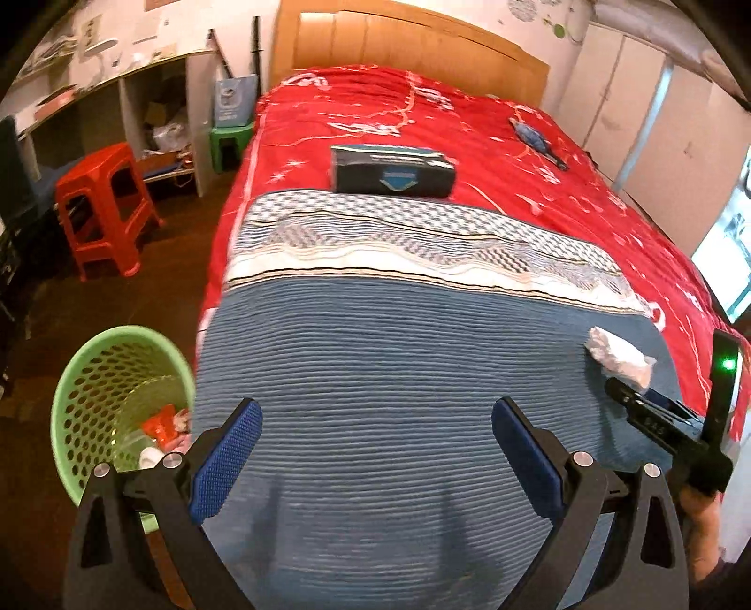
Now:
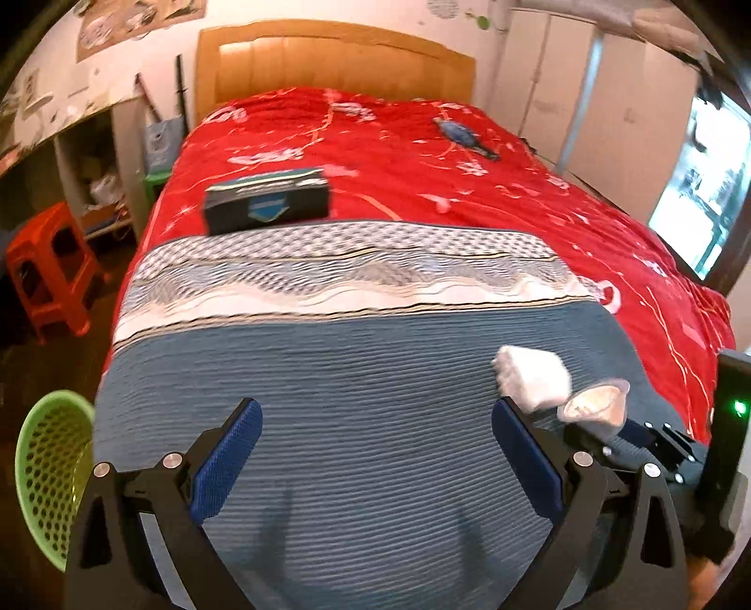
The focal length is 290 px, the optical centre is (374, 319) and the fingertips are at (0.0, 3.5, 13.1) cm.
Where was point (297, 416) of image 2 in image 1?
[458, 366]
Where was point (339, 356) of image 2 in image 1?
[486, 321]
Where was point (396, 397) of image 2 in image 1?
[527, 362]
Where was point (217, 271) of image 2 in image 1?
[356, 226]
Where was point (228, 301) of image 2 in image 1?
[377, 256]
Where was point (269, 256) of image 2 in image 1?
[403, 223]
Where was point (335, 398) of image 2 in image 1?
[487, 355]
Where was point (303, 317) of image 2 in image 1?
[450, 284]
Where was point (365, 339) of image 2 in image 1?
[503, 311]
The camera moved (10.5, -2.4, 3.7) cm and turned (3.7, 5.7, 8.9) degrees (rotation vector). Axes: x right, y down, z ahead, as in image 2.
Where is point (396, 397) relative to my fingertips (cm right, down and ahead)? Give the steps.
In image 1: (527, 362)
Lens distortion: too large to triangulate
Estimated depth ≈ 20.9 cm
Right of the camera ≈ 1.6 cm
Down from the camera ≈ 5.8 cm
From the fingertips = (right, down, depth) − fingertips = (1.6, 5.8, 20.9) − (0.0, 3.5, 13.1) = (1.6, 2.3, 7.8) cm
Is that point where the fingertips would close? no
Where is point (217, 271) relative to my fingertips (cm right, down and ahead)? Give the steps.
In image 1: (356, 226)
Lens distortion: too large to triangulate
Estimated depth ≈ 27.9 cm
Right of the camera ≈ -17.1 cm
Down from the camera ≈ -5.2 cm
From the fingertips = (right, down, depth) − fingertips = (-17.1, -5.2, 27.9) − (0.0, 3.5, 13.1) = (-17.1, -8.7, 14.8) cm
Is that point where the fingertips would close? no
